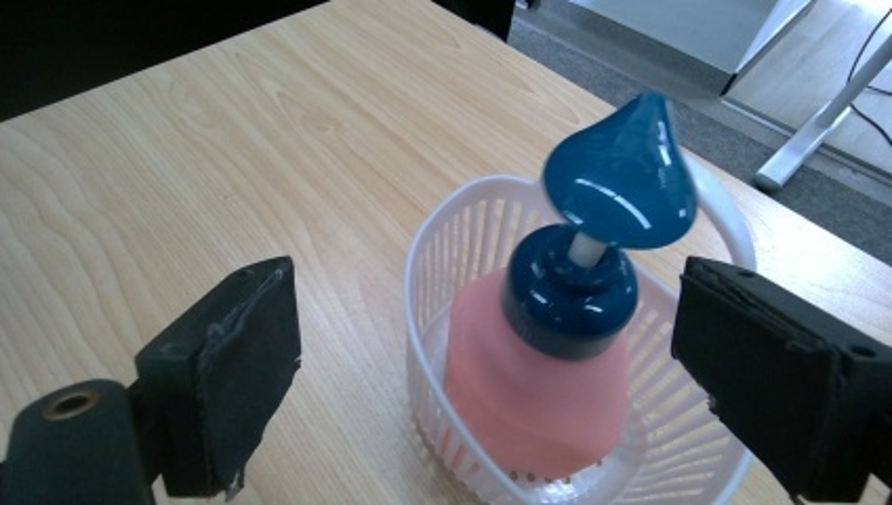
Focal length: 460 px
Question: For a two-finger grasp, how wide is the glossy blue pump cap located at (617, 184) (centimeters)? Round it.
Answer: About 3cm, judging by the image.

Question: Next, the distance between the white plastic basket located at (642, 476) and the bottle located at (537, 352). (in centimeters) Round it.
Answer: Close to 12cm.

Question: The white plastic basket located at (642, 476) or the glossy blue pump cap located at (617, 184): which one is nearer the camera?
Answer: The glossy blue pump cap is closest.

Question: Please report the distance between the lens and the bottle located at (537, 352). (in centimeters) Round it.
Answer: 13cm from the camera.

